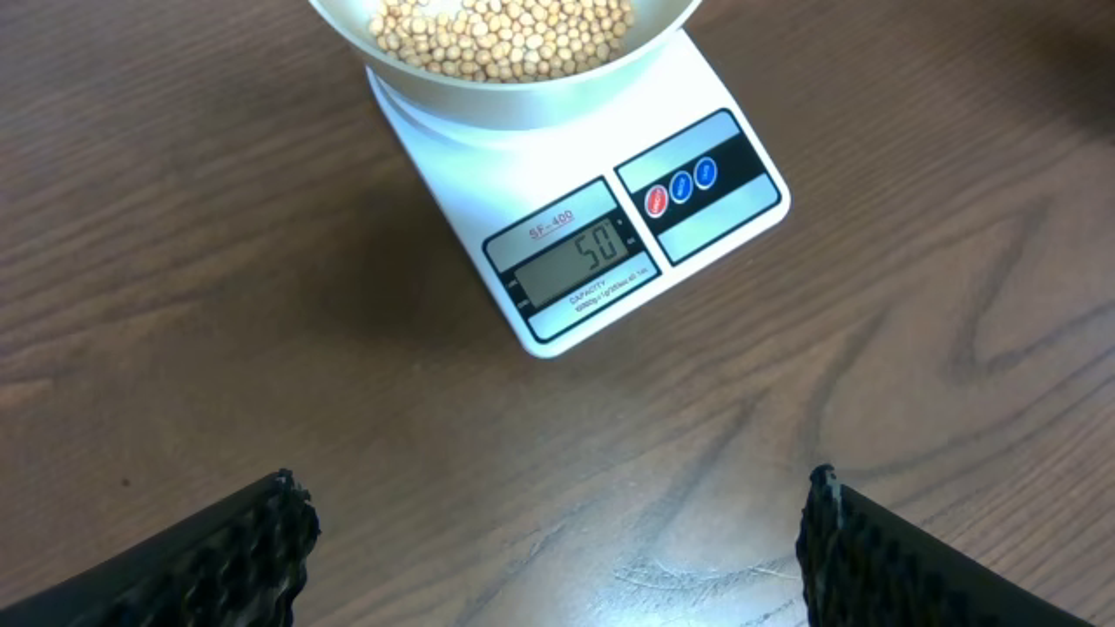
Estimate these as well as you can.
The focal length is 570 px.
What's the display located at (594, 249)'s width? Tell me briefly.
Probably around 2.0 centimeters.

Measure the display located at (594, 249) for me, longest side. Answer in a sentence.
It's 5.2 centimeters long.

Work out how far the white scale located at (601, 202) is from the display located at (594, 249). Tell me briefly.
Approximately 2.3 centimeters.

